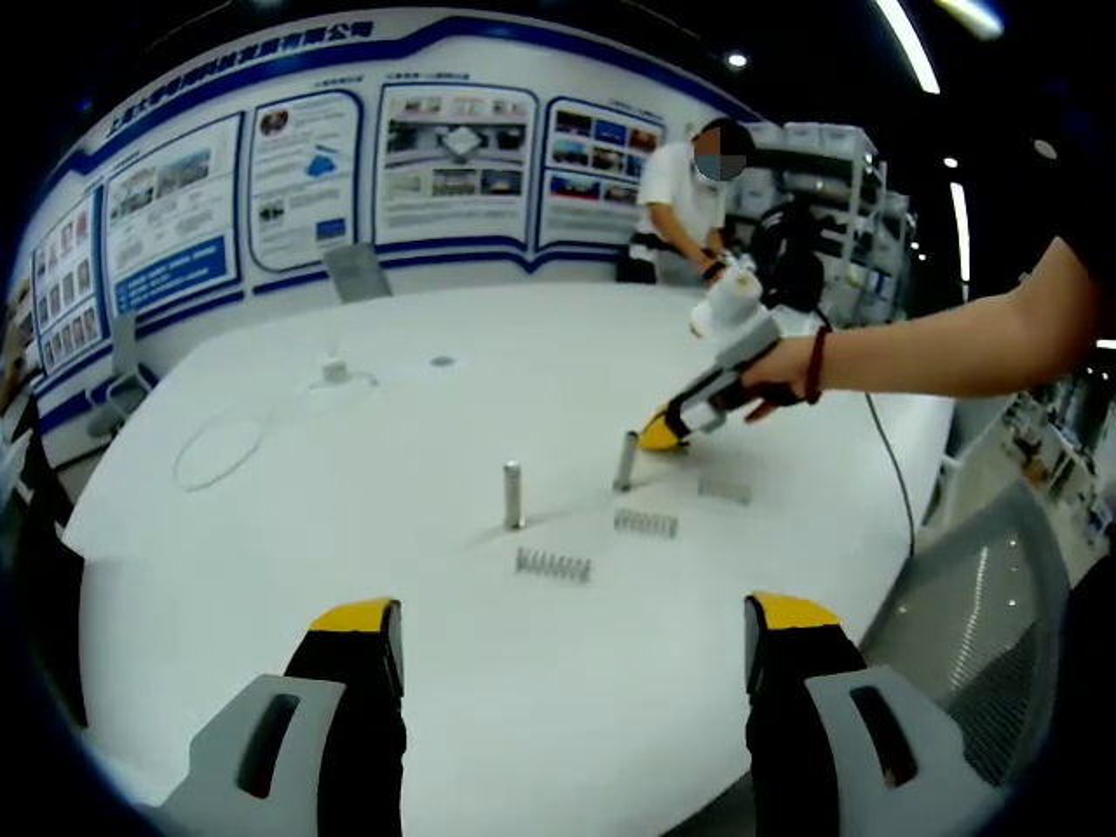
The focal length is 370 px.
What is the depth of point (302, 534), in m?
0.242
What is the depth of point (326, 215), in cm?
145.1
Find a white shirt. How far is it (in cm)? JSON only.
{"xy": [668, 182], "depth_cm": 122.4}
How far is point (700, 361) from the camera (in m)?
0.648
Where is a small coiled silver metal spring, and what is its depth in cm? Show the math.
Position in the image: (541, 562)
Edges: (517, 558), (589, 571)
Size in pixels = √((589 - 517)² + (571 - 558)²) = 73 px
Physical size ≈ 5.3 cm
Depth = focal length · physical size / size in pixels = 370 · 5.3 / 73 = 26.9 cm
